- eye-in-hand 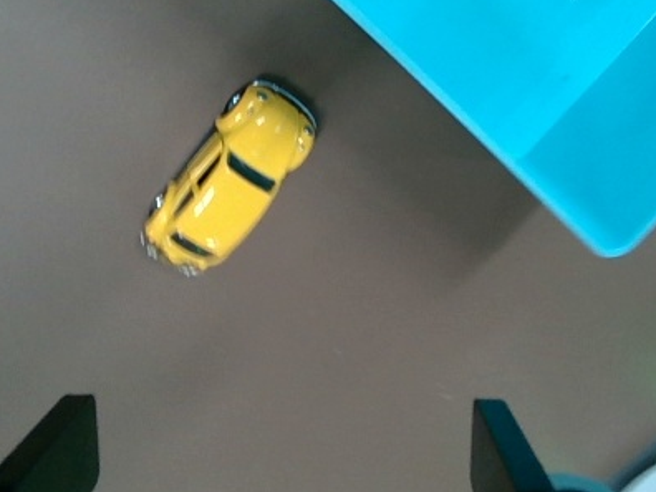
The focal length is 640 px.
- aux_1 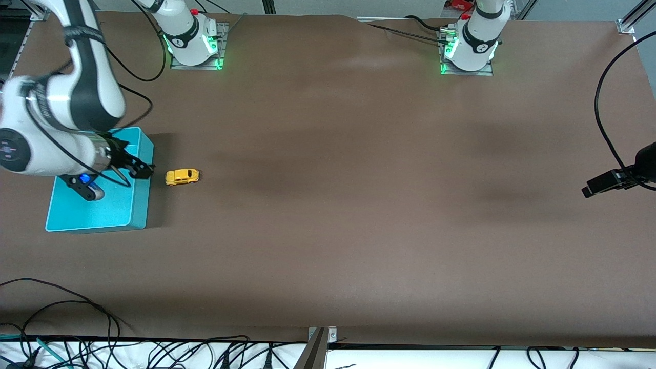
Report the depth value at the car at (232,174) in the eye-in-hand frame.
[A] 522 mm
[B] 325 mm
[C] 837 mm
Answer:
B
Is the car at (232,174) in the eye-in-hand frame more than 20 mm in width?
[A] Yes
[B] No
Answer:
A
